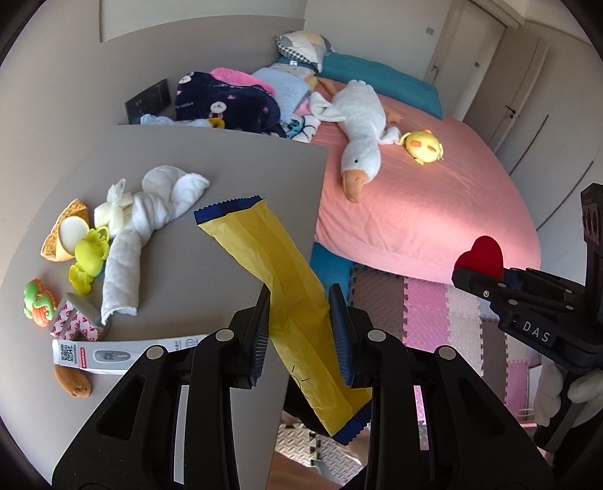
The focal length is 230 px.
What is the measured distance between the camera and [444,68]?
2556mm

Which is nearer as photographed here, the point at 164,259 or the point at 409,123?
the point at 164,259

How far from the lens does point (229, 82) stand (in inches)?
20.57

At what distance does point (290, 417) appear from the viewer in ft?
2.229

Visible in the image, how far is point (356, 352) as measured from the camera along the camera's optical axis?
7.4 cm

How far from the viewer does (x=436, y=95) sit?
1490 millimetres

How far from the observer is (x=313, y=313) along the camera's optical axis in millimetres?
108

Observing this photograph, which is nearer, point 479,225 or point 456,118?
point 479,225

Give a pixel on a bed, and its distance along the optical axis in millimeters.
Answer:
(433, 196), 834 millimeters

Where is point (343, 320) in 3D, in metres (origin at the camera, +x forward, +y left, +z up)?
(0.090, -0.016, -0.033)

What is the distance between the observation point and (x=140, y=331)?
169 millimetres

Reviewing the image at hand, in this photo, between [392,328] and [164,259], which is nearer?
[164,259]

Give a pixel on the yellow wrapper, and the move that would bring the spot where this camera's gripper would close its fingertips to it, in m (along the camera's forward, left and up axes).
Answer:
(298,302), offset (-0.022, 0.002, 0.005)

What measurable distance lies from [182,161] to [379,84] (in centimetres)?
175.9

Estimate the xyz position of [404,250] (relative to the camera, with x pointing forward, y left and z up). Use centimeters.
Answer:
(95.2, -44.6, -4.8)

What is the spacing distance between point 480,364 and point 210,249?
143.2cm

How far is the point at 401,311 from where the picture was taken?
1.017 meters

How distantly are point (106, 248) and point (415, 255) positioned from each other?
106.5cm

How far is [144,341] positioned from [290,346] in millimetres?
136
